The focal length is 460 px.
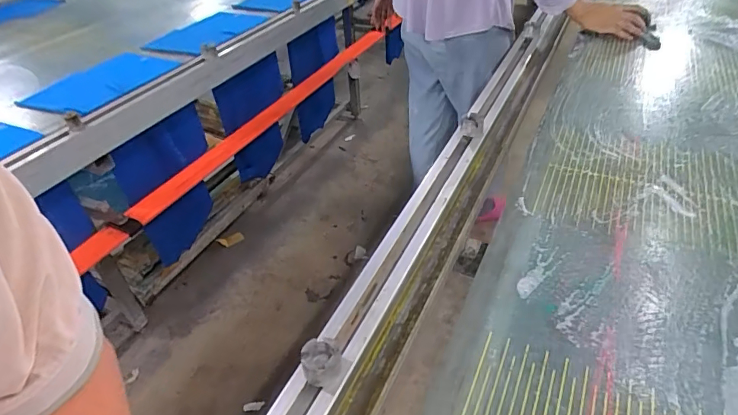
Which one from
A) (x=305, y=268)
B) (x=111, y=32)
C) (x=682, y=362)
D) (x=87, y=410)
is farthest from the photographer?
(x=305, y=268)

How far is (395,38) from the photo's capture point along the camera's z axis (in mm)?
1745

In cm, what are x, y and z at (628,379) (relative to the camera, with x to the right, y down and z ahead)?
(25.6, 17.0, 45.9)

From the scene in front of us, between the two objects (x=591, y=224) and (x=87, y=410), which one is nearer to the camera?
(x=87, y=410)

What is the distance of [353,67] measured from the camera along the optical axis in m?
1.913

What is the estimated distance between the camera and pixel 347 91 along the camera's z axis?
6.884 feet

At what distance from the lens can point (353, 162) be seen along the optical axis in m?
2.007

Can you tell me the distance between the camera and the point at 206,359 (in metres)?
1.393

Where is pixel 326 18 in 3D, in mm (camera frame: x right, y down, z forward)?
(-142, -625, 1537)

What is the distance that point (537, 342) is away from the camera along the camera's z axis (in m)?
0.501

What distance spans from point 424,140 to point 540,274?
998 mm

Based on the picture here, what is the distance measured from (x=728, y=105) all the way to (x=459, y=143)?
19.56 inches

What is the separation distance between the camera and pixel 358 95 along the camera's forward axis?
2112 millimetres

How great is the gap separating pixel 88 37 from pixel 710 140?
1.532 meters

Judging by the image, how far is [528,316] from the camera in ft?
1.730

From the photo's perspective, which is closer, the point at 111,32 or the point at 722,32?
the point at 722,32

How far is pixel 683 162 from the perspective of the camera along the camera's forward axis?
70.9 cm

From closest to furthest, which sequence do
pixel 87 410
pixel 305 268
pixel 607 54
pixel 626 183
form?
pixel 87 410 → pixel 626 183 → pixel 607 54 → pixel 305 268

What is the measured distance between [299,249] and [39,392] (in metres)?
1.453

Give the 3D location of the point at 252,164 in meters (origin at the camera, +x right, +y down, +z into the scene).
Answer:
(-0.367, -0.135, 1.462)

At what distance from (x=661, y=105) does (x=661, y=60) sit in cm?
24.4

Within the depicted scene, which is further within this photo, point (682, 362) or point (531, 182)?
point (531, 182)

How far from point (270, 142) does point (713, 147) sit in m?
1.152
